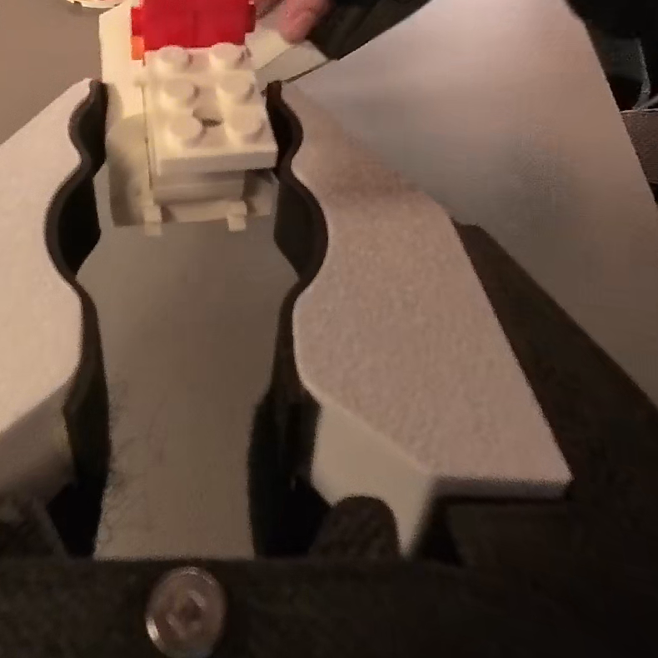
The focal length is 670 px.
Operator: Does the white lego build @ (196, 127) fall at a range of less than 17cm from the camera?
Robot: yep
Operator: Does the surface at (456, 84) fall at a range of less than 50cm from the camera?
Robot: yep
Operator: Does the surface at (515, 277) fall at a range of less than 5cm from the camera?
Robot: nope
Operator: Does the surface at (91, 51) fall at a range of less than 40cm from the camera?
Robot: yep
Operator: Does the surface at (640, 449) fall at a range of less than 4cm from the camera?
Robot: nope
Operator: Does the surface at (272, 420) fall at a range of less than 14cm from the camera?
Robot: nope
